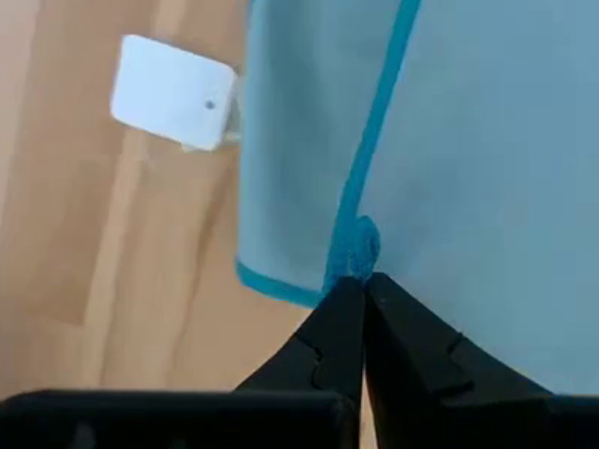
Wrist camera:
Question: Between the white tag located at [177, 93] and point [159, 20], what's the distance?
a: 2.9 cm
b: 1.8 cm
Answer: a: 2.9 cm

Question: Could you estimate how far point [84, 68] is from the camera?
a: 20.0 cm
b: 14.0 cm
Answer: a: 20.0 cm

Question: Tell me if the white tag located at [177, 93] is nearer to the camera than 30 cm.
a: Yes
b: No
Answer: a: Yes

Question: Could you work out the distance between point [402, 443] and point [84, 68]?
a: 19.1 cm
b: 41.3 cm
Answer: a: 19.1 cm

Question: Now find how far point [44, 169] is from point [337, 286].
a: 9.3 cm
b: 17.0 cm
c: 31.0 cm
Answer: b: 17.0 cm

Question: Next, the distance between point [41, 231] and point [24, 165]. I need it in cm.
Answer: 3.0 cm

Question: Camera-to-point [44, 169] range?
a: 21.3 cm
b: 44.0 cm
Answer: a: 21.3 cm

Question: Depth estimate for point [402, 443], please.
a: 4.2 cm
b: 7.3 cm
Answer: b: 7.3 cm

